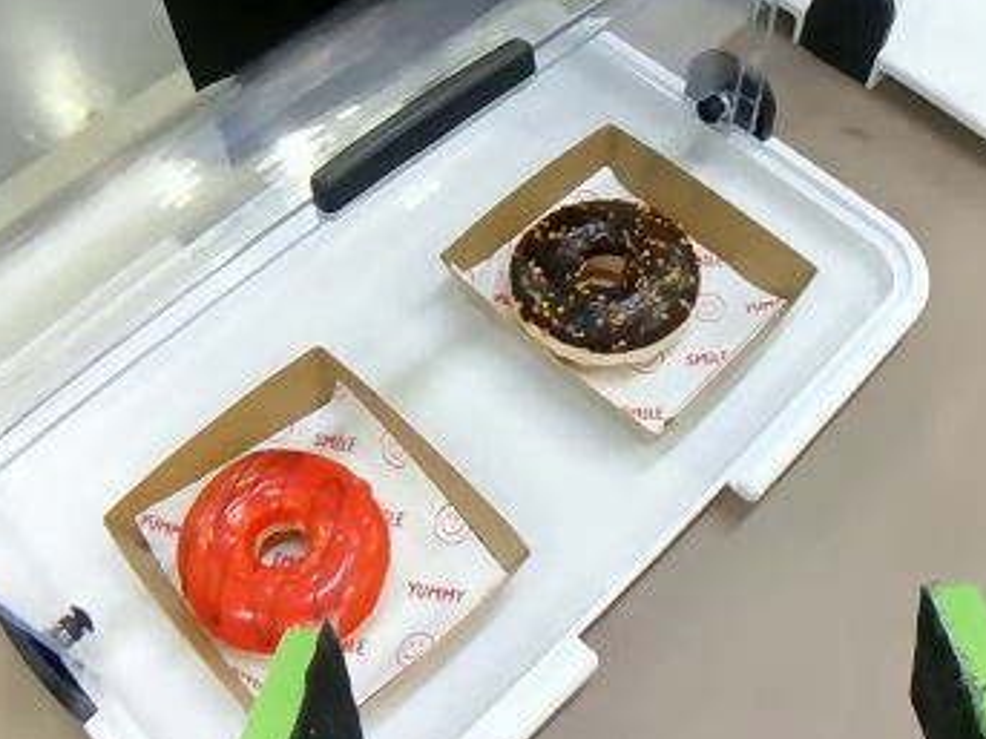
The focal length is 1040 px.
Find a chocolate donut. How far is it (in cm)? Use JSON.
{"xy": [605, 268], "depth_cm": 50.5}
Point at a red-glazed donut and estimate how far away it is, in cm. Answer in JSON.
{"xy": [248, 599], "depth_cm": 39.4}
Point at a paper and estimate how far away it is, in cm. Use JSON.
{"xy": [441, 576], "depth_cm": 44.2}
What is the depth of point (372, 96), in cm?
35.6
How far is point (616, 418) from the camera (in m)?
0.491
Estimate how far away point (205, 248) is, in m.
0.322
